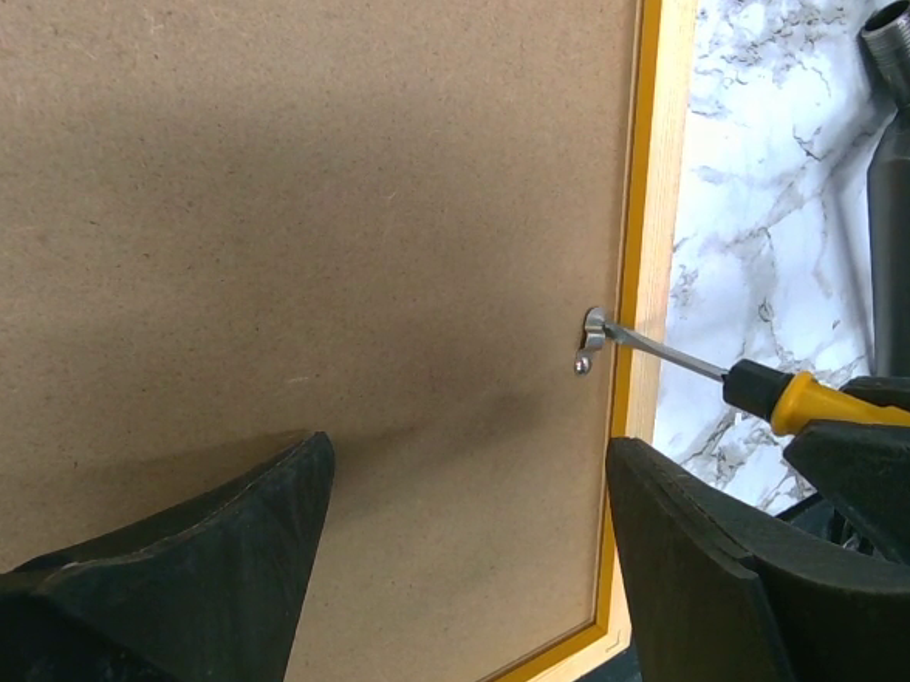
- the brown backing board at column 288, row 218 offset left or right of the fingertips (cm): 3.9 left
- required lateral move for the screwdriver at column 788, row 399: right
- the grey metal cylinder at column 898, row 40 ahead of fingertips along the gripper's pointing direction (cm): 17.6
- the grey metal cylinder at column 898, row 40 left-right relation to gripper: right
